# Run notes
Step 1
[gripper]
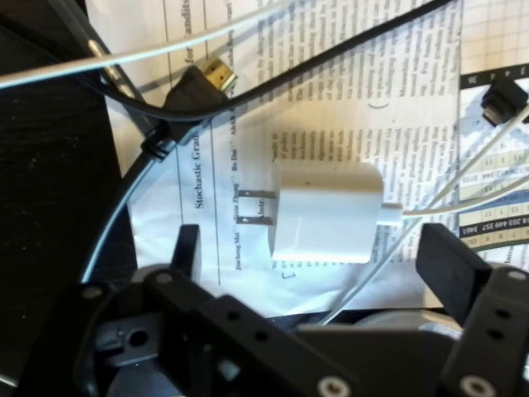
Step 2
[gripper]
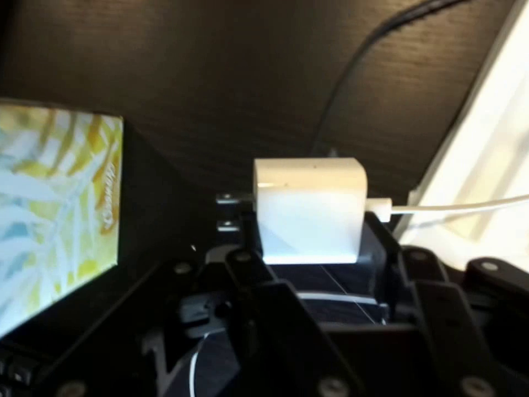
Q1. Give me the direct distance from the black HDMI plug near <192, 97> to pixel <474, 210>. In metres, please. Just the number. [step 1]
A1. 0.145

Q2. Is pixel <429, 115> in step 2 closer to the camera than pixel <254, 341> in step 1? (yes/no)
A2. no

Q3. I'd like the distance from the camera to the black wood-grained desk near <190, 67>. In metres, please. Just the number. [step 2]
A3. 0.279

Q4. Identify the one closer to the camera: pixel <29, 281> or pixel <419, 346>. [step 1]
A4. pixel <419, 346>

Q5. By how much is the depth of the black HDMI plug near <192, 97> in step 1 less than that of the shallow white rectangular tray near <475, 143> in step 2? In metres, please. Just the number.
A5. 0.102

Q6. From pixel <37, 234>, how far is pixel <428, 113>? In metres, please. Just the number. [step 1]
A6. 0.191

